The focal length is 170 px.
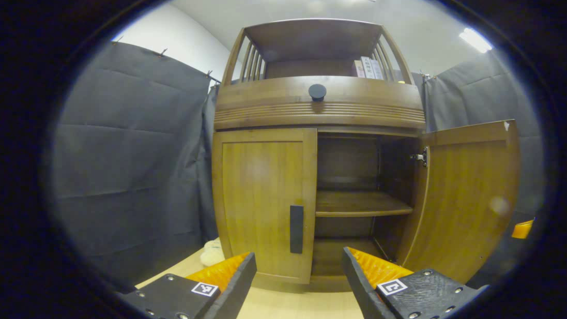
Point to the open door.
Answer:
[472, 201]

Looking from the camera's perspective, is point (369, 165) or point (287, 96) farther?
point (369, 165)

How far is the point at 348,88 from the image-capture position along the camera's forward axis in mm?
368

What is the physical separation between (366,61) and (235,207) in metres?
0.83

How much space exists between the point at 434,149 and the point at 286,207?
0.42 m

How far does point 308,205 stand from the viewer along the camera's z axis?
0.39 m

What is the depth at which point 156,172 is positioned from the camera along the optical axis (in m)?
0.89

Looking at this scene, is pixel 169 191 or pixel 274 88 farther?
pixel 169 191

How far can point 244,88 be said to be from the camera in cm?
43.2

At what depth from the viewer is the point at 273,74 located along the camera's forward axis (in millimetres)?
782

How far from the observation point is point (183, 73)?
1094 mm

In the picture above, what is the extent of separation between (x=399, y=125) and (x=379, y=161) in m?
0.41

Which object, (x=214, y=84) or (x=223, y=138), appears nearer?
(x=223, y=138)

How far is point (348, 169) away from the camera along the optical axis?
0.74 m

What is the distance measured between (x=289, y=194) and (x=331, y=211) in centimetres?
12.7

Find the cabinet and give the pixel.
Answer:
(319, 150)

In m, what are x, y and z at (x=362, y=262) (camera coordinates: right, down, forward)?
(0.066, 0.099, 0.103)

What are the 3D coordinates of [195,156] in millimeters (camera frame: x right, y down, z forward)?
(-706, -32, 1197)

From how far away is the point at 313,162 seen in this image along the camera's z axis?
0.39 m
